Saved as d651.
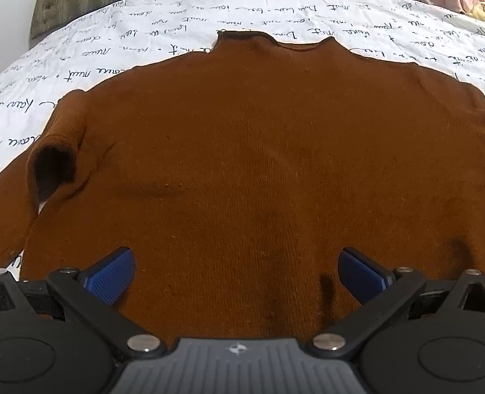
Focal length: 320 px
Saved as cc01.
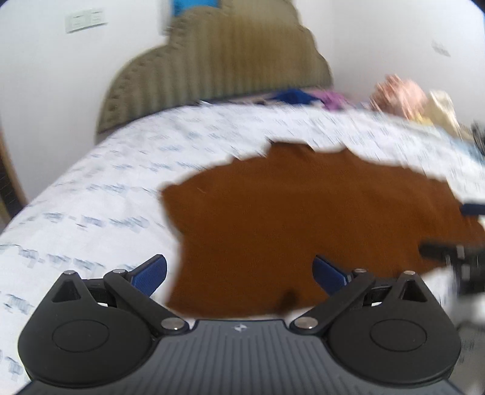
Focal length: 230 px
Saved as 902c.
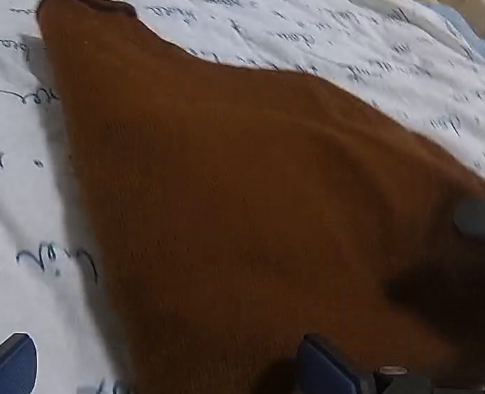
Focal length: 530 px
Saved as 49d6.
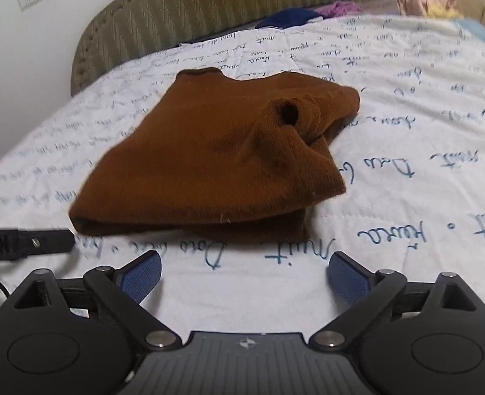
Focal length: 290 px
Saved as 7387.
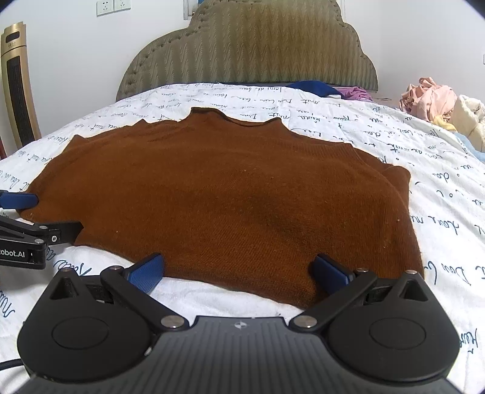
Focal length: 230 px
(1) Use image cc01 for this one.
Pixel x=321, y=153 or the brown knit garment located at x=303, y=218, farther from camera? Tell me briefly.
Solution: It would be pixel x=321, y=153.
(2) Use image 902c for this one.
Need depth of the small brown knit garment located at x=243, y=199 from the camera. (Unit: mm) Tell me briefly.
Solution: Somewhere near 223 mm.
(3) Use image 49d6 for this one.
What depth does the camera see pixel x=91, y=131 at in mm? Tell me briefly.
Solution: The depth is 425 mm.
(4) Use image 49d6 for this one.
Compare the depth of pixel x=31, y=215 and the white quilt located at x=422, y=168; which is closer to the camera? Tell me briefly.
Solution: Pretty sure it's the white quilt located at x=422, y=168.
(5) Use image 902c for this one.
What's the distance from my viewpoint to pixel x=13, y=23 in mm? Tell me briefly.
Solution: 336 mm.
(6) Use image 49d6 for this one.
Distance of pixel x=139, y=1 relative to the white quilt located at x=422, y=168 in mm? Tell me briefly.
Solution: That's roughly 1253 mm.
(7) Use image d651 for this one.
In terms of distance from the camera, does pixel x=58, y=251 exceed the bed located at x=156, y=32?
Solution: No
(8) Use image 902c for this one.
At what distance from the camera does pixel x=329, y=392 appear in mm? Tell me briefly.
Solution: Maybe 115 mm.
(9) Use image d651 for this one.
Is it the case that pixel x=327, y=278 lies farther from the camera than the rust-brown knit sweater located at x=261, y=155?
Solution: No
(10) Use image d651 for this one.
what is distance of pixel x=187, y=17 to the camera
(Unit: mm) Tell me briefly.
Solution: It's about 427 mm away.
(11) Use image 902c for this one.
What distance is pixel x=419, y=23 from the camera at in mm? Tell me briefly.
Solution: The camera is 628 mm from pixel x=419, y=23.
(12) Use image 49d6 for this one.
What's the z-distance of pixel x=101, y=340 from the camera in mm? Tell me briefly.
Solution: Roughly 52 mm.
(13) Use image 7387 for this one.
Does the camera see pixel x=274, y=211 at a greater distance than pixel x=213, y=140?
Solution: No
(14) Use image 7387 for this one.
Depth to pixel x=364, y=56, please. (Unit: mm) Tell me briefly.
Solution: Somewhere near 1424 mm.
